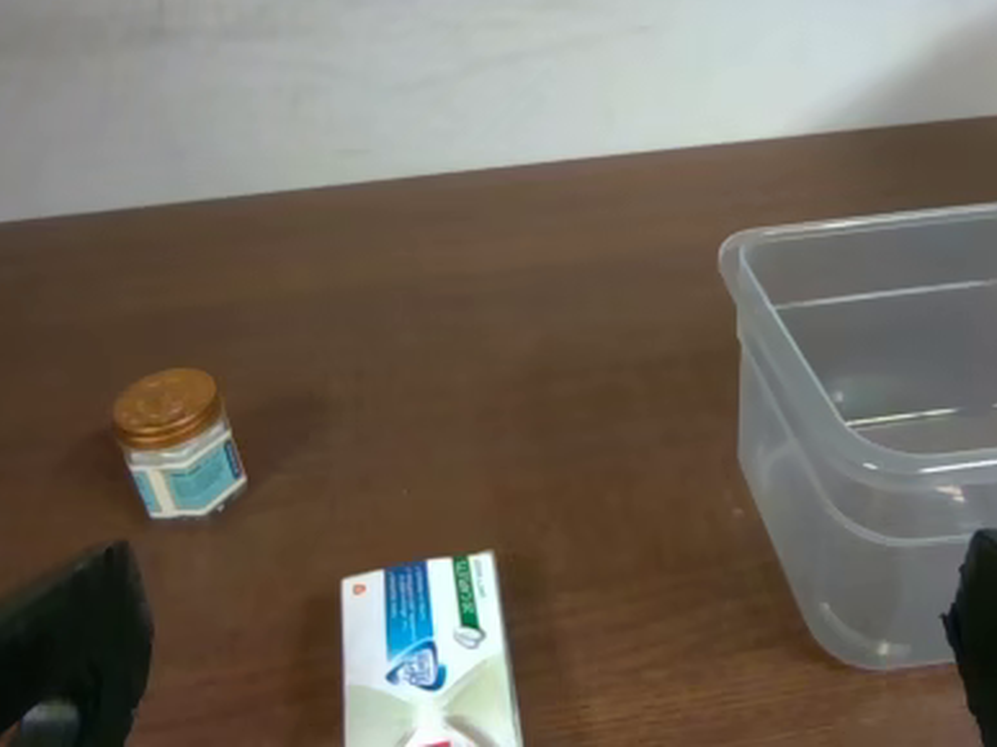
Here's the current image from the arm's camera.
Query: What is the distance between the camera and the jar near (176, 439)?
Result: About 0.318 meters.
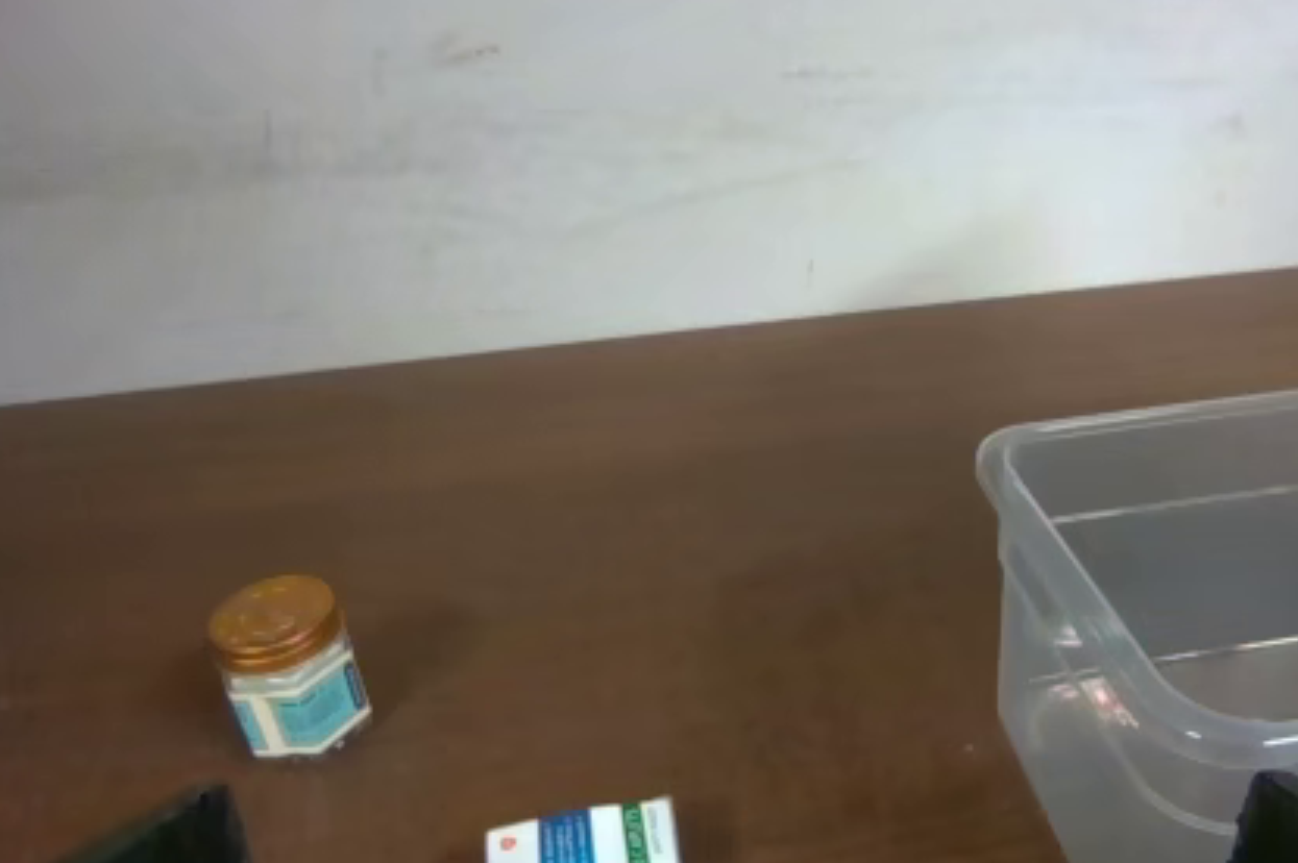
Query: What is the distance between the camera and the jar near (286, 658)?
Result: About 0.318 meters.
